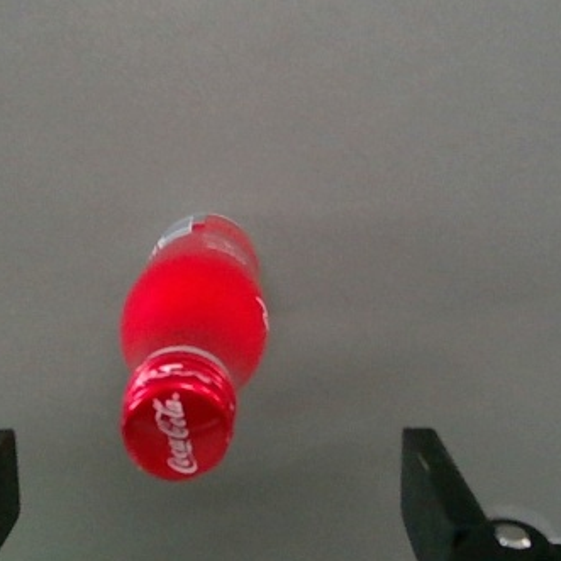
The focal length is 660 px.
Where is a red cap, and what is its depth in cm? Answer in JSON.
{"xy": [180, 394], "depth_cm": 14.4}
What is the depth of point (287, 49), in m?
0.32
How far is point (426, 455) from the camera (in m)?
0.12
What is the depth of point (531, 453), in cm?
36.1
